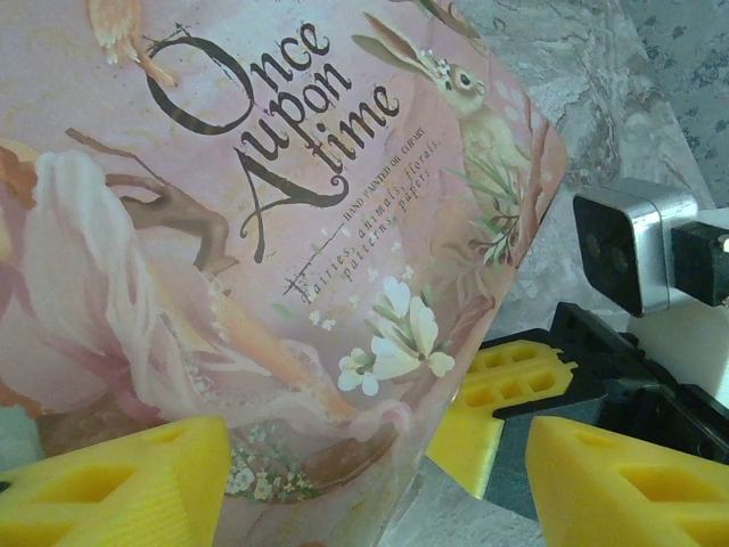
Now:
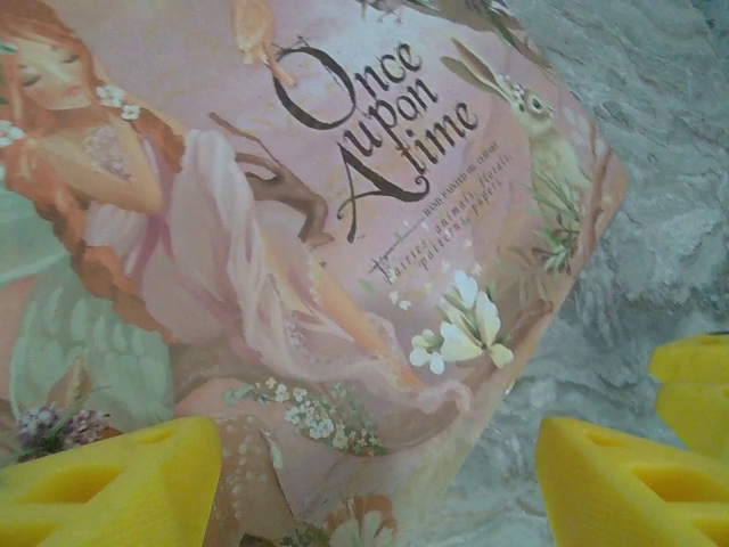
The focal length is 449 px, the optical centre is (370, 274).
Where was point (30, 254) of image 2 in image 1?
out of view
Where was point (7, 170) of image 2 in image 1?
out of view
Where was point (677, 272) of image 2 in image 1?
hidden
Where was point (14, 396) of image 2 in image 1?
out of view
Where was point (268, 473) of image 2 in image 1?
out of view
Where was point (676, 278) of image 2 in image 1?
hidden
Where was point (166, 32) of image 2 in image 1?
out of view
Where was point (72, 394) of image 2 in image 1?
out of view
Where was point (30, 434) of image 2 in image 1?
out of view
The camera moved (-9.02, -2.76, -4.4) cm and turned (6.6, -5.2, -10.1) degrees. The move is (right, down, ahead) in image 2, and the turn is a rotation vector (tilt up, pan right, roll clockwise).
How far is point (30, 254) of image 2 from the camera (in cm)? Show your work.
Same point in image 1: out of view, so can't triangulate
Depth by eye ≈ 9.1 cm
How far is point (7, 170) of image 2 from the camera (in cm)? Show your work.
Same point in image 1: out of view, so can't triangulate
Depth by eye ≈ 9.2 cm
